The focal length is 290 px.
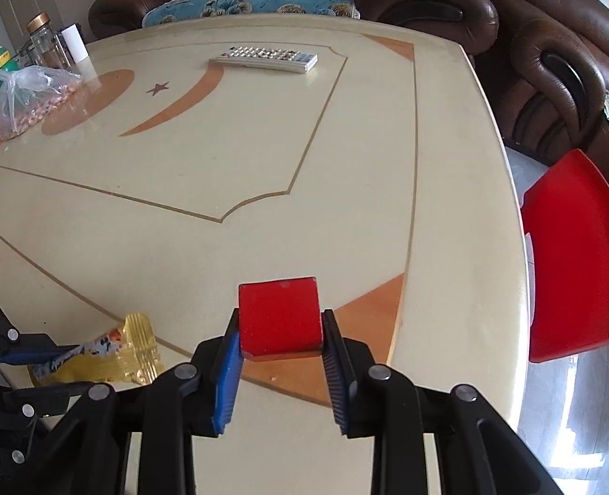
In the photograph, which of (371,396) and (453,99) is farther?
(453,99)

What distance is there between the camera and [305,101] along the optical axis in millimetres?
299

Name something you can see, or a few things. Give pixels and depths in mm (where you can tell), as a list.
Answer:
- small red box [279, 316]: 103 mm
- remote control [265, 59]: 329 mm
- red stool [580, 252]

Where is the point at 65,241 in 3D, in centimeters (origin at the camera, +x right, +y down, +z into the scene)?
(-22.8, -0.5, 21.0)

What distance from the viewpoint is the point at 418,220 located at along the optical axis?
0.717ft

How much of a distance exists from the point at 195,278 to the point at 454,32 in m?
1.03

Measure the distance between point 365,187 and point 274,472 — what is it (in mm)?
218

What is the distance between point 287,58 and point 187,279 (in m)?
0.31

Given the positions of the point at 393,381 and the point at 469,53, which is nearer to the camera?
the point at 393,381

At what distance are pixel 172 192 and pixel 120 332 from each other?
14.9 cm

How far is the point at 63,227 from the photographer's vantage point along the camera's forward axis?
21.8 centimetres

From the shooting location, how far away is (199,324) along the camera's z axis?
0.18 metres

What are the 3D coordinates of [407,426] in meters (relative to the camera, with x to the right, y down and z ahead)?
(0.026, 0.044, 0.059)

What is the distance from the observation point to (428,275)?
195 mm

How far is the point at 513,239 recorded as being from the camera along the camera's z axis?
210mm

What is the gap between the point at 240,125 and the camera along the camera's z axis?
0.911ft

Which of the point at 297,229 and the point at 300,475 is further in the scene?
the point at 297,229

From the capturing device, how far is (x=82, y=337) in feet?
0.55
